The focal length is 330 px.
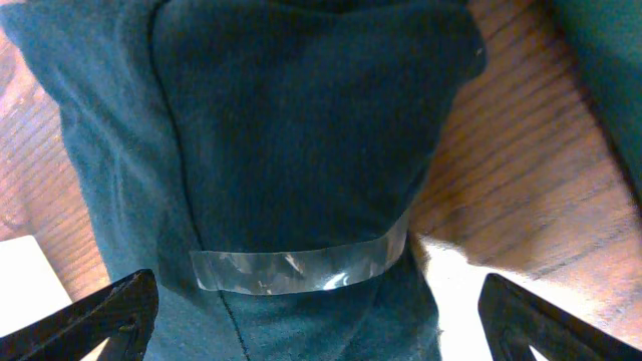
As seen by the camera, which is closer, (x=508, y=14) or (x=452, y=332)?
(x=508, y=14)

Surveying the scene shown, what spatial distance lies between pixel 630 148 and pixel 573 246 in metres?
0.03

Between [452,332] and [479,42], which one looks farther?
[452,332]

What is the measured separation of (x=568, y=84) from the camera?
0.09m

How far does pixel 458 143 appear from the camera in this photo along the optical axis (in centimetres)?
10.1

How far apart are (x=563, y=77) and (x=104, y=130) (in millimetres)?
158

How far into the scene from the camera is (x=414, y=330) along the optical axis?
0.11m

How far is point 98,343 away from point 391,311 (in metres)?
0.09

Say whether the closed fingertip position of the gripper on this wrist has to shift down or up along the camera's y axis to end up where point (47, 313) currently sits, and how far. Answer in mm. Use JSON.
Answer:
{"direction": "down", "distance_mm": 37}

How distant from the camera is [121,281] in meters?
0.08

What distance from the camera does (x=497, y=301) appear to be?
0.285 feet

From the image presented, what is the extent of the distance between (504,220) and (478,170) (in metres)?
0.02

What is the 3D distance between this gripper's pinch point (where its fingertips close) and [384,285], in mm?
29

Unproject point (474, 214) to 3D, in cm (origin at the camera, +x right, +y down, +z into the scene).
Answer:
(5.0, 1.1, 10.4)

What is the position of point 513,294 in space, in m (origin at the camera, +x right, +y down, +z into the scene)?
(0.048, 0.029, 0.080)

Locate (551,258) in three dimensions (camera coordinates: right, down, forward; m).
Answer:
(0.072, 0.025, 0.100)

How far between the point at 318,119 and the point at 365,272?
0.05 metres

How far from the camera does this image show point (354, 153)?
0.329 feet

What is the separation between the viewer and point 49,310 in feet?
0.56

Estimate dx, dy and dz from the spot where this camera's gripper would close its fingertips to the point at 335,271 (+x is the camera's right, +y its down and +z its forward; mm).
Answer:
(6, -5, 12)

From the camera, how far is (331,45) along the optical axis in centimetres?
9.6

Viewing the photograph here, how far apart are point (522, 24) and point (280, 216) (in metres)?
0.09

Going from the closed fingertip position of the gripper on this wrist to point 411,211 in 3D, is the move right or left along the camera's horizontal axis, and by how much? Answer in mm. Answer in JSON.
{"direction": "right", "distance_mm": 32}

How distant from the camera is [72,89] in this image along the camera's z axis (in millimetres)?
130

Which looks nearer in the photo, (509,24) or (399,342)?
(509,24)
